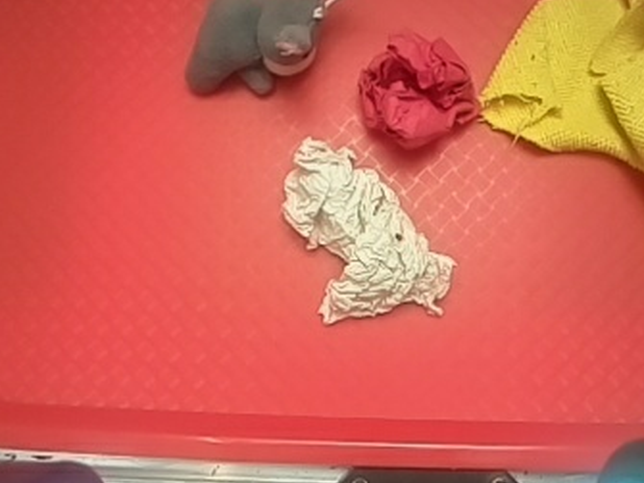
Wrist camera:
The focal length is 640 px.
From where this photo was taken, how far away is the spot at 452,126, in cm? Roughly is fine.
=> Depth: 30 centimeters.
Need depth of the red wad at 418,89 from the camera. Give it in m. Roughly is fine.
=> I'd estimate 0.27 meters.
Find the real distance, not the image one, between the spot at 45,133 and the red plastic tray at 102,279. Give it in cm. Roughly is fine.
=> 8 centimeters or so.
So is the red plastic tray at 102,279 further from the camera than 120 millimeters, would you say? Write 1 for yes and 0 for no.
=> 1
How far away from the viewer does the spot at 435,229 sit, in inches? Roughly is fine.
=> Somewhere near 12 inches.
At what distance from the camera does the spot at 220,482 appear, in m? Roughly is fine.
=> The spot at 220,482 sits about 0.28 meters away.
